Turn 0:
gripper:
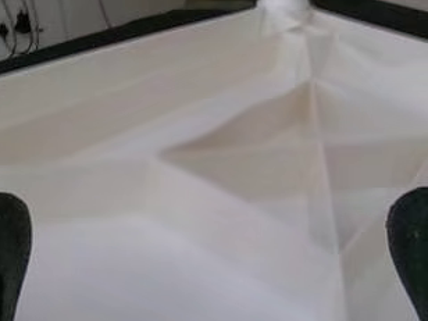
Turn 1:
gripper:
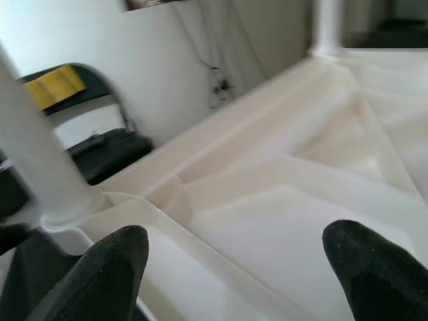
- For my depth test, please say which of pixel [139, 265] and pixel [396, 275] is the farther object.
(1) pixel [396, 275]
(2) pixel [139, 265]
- (2)
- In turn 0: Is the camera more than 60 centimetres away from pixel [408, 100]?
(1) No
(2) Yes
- (1)
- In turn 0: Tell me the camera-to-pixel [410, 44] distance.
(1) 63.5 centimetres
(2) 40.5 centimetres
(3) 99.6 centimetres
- (2)
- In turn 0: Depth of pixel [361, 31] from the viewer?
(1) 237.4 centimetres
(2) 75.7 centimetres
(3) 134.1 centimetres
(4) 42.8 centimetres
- (4)
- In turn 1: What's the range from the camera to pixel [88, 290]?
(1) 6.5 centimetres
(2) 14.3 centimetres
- (1)
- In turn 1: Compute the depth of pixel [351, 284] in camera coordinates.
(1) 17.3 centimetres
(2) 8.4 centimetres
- (2)
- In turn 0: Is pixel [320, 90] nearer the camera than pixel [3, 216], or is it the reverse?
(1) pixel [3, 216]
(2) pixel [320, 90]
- (1)
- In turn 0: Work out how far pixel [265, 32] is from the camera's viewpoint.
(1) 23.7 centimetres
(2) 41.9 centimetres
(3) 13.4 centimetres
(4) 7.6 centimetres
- (2)
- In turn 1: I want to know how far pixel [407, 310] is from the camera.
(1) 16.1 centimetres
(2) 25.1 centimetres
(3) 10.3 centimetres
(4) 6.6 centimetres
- (4)
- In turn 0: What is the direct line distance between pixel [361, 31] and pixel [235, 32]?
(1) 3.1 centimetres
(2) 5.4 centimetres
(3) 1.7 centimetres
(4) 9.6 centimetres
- (4)
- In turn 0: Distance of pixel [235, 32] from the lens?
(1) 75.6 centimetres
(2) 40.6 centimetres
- (2)
